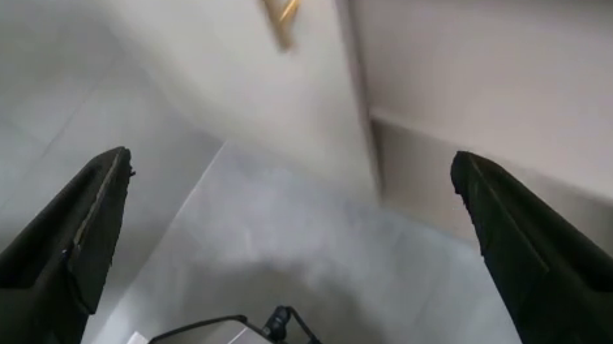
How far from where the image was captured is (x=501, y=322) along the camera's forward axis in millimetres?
732

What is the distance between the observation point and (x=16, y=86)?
560 millimetres

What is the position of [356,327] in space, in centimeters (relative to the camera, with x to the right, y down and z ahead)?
(8.8, 28.0, 77.5)

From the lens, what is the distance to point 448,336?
740mm

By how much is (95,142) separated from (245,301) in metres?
0.412

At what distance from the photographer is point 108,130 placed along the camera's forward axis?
711 mm

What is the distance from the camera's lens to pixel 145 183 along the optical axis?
32.60 inches

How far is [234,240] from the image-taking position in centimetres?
88.8

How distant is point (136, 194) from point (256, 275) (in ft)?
0.950

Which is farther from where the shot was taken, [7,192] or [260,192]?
[260,192]

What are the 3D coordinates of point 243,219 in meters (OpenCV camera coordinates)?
(-0.136, 0.102, 0.901)

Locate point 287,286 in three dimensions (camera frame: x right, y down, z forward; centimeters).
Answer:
(-3.8, 22.2, 82.7)

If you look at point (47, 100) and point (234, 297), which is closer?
point (47, 100)

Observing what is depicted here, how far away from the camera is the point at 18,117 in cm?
57.2

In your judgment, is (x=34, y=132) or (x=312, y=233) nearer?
(x=34, y=132)

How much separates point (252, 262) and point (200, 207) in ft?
0.587

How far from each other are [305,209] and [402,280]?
228mm

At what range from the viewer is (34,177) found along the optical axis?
633mm

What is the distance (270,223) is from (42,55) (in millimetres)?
513

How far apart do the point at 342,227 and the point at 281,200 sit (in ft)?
0.471

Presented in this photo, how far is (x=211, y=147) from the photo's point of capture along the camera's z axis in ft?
3.101
